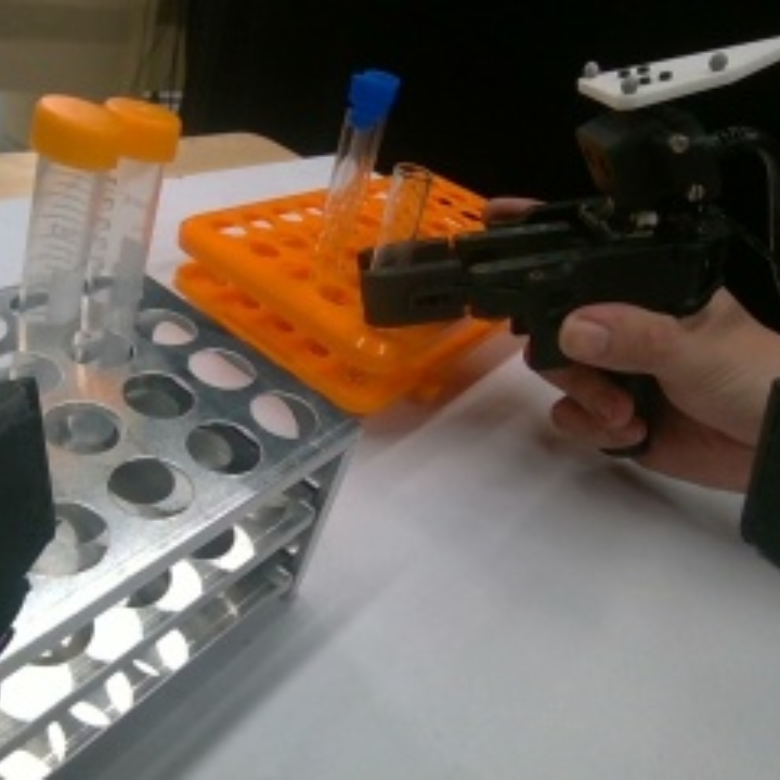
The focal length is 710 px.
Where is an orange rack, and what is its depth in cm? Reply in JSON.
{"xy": [248, 277], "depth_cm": 31.2}
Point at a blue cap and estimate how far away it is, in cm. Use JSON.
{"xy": [372, 86], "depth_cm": 29.8}
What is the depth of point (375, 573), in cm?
25.3
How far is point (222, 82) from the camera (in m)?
1.429
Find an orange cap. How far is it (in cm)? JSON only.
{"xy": [76, 128], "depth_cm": 16.6}
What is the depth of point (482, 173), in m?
1.205
